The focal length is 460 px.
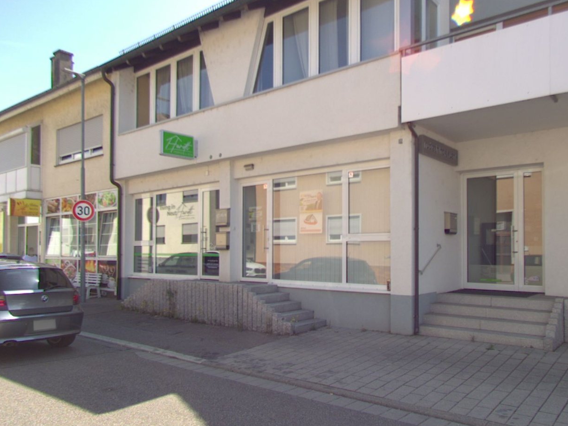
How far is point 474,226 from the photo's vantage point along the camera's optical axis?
988cm

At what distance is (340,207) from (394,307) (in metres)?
2.42

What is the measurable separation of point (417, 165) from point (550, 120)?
7.71ft

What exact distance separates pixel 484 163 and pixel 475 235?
76.7 inches

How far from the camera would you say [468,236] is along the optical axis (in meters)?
9.32

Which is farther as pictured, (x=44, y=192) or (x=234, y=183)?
(x=44, y=192)

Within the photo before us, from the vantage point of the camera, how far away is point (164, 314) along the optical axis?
1050 centimetres

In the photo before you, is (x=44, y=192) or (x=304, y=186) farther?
(x=44, y=192)

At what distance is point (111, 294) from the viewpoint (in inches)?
556

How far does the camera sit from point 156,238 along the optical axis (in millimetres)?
13000

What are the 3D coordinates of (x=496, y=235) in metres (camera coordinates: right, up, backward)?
(5.38, -0.55, -11.49)

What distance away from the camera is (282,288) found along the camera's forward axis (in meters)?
9.65

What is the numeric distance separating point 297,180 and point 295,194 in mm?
296

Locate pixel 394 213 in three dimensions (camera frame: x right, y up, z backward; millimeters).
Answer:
(1921, -10, -7947)

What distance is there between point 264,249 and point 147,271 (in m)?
3.97

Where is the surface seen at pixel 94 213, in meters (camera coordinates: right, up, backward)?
(-5.35, -0.03, -13.45)

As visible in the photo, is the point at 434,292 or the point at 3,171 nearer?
the point at 434,292

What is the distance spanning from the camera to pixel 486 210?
35.7 ft

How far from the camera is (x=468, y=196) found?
938cm

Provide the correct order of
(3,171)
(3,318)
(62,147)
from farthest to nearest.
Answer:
1. (3,171)
2. (62,147)
3. (3,318)

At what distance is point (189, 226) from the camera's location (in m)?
31.8

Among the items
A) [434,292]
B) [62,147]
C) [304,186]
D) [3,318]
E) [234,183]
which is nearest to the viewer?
[3,318]

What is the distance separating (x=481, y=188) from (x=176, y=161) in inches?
288
